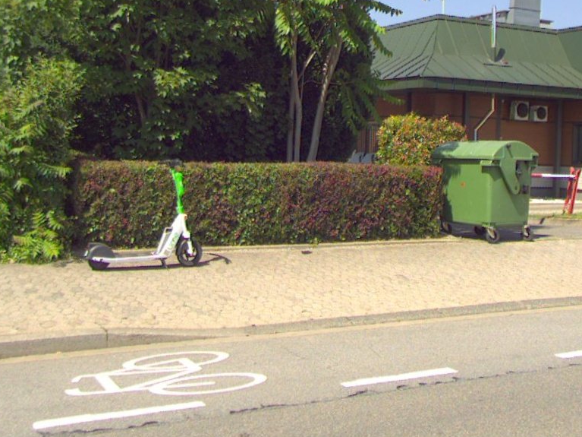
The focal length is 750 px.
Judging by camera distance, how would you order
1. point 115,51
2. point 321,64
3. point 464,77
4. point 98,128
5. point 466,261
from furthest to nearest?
1. point 464,77
2. point 321,64
3. point 98,128
4. point 115,51
5. point 466,261

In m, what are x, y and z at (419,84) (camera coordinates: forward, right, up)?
(22.79, 3.94, 3.93)

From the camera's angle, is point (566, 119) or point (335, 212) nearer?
point (335, 212)

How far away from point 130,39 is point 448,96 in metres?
14.6

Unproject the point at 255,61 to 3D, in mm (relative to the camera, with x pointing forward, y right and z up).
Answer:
(11307, -558, 2312)

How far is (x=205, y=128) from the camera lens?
11543 mm

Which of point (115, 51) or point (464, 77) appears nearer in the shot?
point (115, 51)

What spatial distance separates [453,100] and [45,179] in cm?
1668

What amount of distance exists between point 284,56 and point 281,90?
613 mm

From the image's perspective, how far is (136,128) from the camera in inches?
403

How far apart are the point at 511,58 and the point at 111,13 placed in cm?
1601

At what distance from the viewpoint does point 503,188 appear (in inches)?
436

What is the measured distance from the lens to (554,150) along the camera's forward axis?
80.4 ft

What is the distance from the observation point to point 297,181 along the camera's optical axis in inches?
385

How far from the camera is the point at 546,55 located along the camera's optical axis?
24.0 m

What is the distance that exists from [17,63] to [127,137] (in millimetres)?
1798

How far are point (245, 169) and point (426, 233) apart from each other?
297 centimetres

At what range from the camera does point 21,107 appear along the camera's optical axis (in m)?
8.11

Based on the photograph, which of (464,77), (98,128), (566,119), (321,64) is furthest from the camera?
(566,119)

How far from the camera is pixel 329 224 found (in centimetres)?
1018

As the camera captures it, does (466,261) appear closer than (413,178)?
Yes

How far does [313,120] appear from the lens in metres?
12.0

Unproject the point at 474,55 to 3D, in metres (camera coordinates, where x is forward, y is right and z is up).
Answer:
(22.02, 5.44, 4.62)
